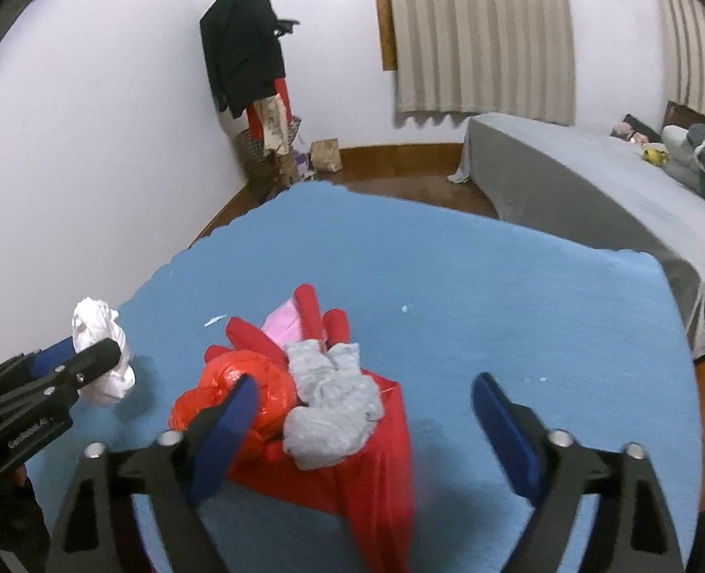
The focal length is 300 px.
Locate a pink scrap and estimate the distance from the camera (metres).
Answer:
(281, 328), 0.194 metres

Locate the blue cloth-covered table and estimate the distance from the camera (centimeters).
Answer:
[487, 291], 23.2 centimeters

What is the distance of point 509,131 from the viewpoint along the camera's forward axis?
3.859 feet

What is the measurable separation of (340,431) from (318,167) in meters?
2.316

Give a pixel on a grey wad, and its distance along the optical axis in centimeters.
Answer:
(333, 413), 12.8 centimeters

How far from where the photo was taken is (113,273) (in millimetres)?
744

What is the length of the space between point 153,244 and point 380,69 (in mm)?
1931

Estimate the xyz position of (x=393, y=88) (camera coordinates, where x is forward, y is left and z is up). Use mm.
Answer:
(1885, -286, 1503)

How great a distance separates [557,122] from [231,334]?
9.182ft

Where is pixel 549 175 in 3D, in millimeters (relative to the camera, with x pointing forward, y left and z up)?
(865, -715, 419)

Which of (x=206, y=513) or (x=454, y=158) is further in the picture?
(x=454, y=158)

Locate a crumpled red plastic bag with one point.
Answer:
(273, 386)

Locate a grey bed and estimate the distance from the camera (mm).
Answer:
[584, 194], 677 mm

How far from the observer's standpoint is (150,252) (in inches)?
36.86

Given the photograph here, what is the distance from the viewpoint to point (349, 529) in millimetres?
111

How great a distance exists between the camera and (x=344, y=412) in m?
0.129

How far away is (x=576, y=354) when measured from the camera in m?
0.168

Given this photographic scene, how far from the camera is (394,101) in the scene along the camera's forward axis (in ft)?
6.409

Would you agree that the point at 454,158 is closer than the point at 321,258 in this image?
No

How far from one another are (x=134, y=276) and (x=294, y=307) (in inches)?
38.49

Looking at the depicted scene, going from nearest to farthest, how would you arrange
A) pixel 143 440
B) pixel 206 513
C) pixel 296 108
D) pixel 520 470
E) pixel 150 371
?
pixel 520 470 < pixel 206 513 < pixel 143 440 < pixel 150 371 < pixel 296 108

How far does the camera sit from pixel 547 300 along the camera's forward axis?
214 mm
